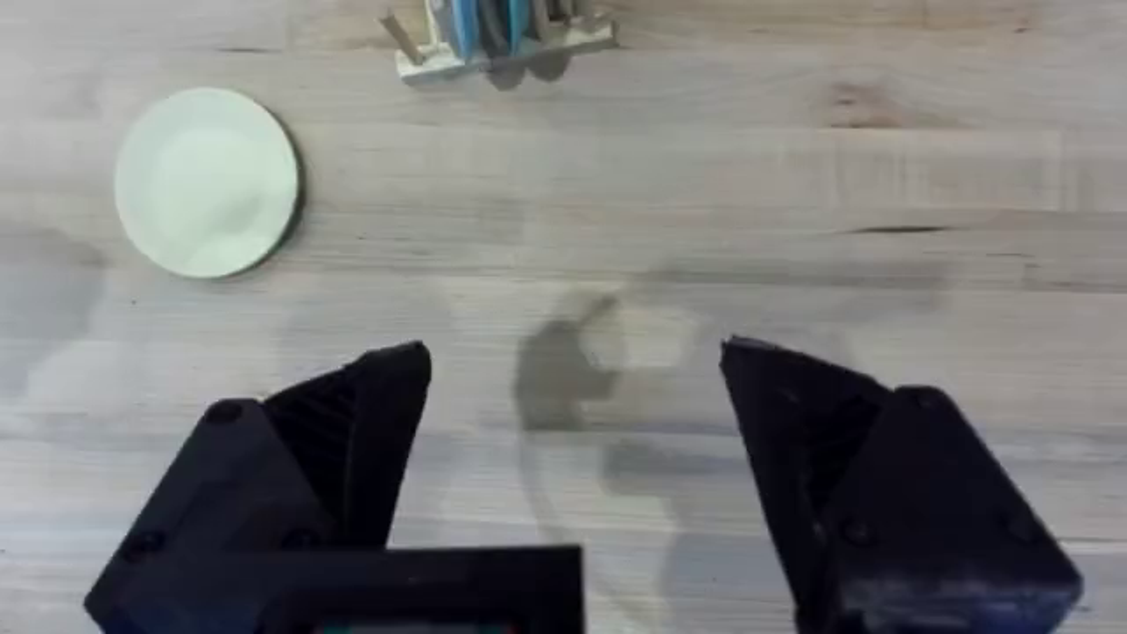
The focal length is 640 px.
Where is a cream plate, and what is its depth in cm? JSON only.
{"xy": [205, 185], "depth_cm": 39.4}
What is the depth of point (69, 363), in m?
0.402
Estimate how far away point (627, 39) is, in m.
0.379
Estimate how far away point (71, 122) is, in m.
0.403
